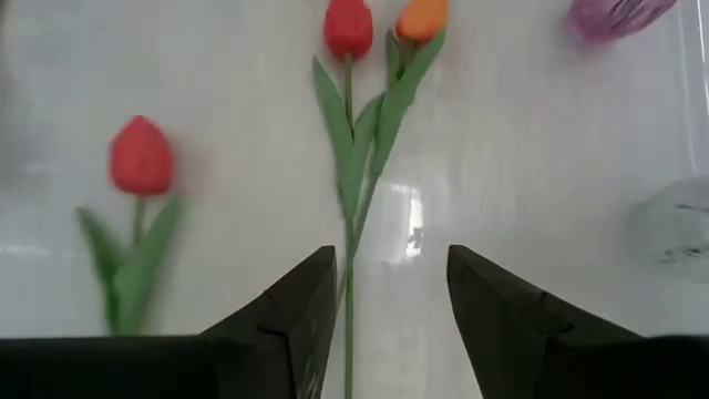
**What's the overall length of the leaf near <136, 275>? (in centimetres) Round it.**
That's around 7 cm.

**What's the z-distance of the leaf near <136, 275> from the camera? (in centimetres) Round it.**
22 cm or so.

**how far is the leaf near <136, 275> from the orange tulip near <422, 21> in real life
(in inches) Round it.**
About 10 in.

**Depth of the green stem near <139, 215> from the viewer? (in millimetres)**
Estimated at 233 mm.

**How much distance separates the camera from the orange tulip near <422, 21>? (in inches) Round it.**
I'd say 10 in.

